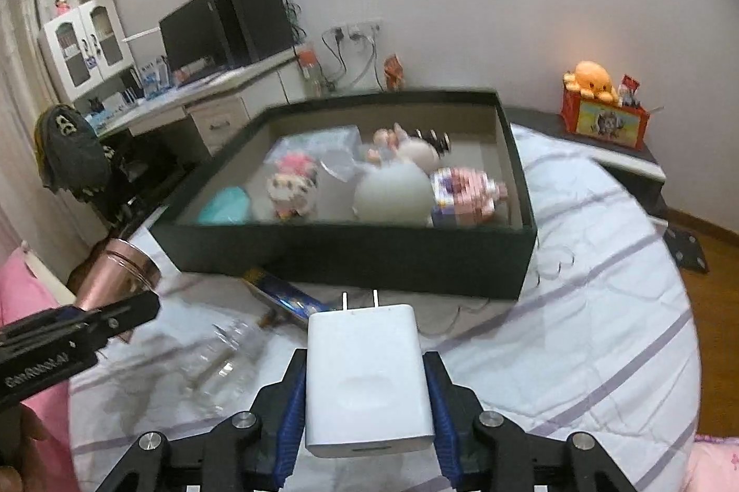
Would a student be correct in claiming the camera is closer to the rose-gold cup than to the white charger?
No.
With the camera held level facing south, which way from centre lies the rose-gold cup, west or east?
East.
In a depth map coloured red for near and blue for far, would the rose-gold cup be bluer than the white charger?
Yes.
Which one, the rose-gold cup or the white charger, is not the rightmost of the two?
The rose-gold cup.
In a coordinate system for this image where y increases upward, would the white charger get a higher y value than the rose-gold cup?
No.
